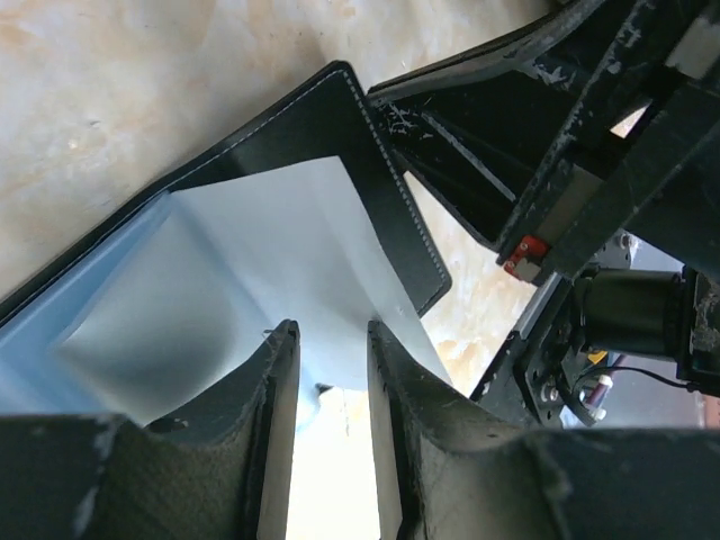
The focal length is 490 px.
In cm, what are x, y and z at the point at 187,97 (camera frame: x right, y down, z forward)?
(-5.5, -5.5, 15.2)

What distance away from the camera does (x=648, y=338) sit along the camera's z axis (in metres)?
0.331

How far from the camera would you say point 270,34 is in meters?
0.173

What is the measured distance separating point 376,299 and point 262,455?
7.2 cm

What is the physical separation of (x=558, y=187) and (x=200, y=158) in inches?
4.19

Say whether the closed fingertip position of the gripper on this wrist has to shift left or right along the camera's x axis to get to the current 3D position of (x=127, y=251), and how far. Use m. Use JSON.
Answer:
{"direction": "left", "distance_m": 0.059}

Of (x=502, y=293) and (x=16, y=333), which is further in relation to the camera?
(x=502, y=293)

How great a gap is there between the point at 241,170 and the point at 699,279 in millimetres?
295

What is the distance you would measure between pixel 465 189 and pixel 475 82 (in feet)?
0.126

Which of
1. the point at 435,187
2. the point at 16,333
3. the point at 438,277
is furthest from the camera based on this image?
the point at 438,277

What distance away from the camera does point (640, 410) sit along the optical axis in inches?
20.74

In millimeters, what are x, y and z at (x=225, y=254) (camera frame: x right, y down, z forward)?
(-44, -5, 155)

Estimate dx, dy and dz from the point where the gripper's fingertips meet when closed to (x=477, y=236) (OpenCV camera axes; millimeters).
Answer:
(50, -31, 26)

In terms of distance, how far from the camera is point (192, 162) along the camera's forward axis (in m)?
0.150

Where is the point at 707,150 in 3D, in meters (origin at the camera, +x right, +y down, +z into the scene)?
(0.081, -0.028, 0.117)

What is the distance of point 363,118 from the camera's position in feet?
0.595

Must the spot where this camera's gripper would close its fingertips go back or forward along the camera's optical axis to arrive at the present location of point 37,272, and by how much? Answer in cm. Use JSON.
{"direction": "back", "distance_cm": 2.4}

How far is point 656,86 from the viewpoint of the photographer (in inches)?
4.58

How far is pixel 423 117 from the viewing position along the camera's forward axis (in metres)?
0.173

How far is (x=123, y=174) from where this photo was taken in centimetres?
13.9

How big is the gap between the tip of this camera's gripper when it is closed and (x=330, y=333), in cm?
1.1

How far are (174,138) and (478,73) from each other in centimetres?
9.5

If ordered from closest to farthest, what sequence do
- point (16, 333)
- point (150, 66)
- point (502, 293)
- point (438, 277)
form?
point (16, 333), point (150, 66), point (438, 277), point (502, 293)

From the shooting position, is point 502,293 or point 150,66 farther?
point 502,293

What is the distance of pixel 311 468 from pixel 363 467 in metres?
0.034

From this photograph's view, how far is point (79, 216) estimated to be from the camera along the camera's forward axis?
131mm

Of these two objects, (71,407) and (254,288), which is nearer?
(71,407)
